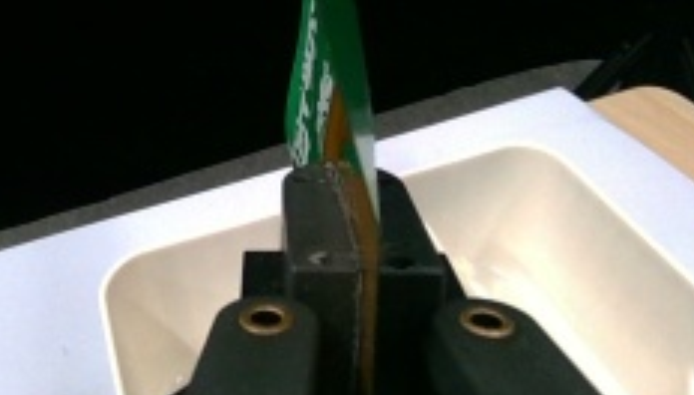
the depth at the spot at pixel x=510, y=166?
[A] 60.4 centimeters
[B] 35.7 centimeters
B
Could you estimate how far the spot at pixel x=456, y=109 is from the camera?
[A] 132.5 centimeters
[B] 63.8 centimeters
A
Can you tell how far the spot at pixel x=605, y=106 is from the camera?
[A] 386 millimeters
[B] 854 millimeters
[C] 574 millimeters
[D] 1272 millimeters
C
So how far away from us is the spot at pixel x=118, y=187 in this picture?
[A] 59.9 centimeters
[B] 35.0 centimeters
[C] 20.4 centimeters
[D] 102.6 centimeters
D
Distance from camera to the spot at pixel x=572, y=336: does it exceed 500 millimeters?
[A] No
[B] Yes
A
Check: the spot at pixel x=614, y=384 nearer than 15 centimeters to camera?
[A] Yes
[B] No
B
